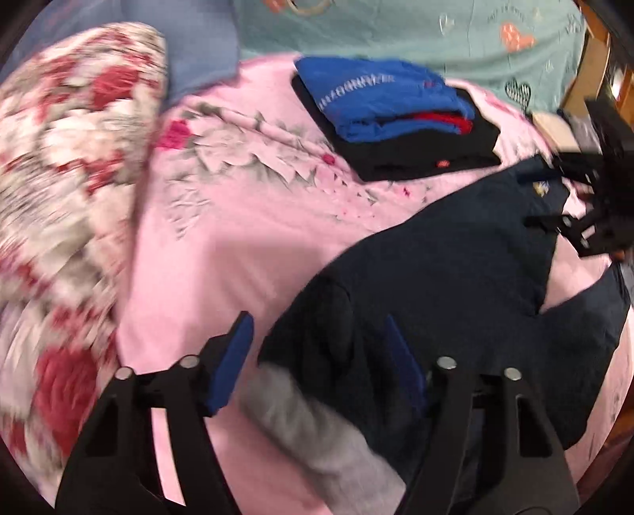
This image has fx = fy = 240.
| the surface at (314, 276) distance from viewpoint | 181 mm |
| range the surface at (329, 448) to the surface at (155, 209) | 256 mm |
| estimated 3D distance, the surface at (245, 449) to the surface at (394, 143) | 314 mm |
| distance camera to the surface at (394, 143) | 242 mm |
